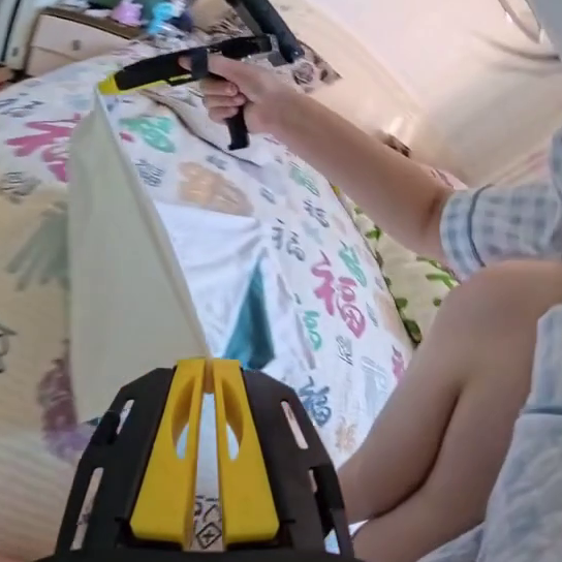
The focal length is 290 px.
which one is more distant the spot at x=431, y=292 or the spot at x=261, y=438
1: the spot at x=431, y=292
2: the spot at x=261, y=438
1
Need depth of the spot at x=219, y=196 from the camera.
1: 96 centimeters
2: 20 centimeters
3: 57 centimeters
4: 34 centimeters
3
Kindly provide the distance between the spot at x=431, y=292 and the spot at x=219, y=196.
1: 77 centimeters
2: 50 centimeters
1
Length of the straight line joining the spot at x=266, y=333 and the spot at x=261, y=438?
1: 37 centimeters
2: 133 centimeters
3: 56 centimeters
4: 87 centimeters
1
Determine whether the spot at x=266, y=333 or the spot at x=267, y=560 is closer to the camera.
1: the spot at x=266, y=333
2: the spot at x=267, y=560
2
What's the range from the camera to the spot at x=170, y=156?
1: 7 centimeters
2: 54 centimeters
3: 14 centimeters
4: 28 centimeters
2
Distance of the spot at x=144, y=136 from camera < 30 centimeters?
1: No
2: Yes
1
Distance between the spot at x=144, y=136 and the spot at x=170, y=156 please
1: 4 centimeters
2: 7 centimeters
2
